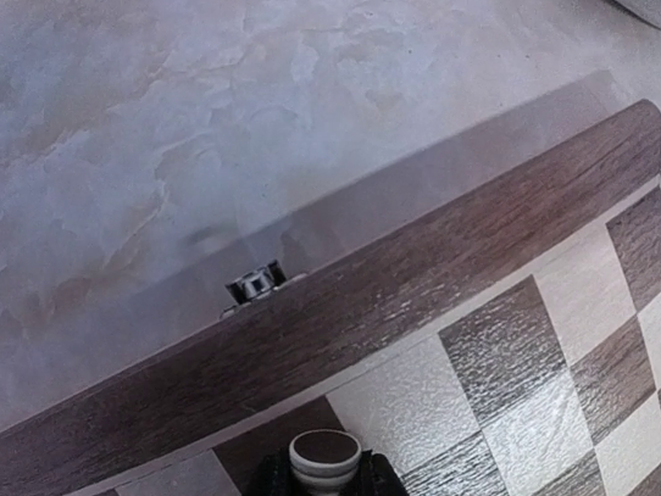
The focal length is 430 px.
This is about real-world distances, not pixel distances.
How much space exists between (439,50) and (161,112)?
9.2cm

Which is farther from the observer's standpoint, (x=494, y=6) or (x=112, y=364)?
(x=494, y=6)

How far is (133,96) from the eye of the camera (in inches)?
4.70

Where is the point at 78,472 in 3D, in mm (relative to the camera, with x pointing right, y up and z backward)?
(-66, -58, -88)

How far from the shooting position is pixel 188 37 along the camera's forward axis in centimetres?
12.2

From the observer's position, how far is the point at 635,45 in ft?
0.473

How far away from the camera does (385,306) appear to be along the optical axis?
0.100 m

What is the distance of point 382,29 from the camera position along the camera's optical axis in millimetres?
130

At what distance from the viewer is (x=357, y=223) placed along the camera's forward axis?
0.125 meters

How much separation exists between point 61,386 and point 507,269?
13.5 centimetres

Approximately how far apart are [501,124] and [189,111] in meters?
0.100

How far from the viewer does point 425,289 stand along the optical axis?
0.331 feet

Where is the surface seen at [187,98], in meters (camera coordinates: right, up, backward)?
(-0.043, 0.046, -0.121)

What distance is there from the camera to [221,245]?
120 millimetres

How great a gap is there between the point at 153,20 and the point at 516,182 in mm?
123

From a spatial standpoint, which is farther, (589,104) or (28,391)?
(589,104)

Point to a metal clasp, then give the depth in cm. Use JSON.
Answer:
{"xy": [257, 283], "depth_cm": 10.7}
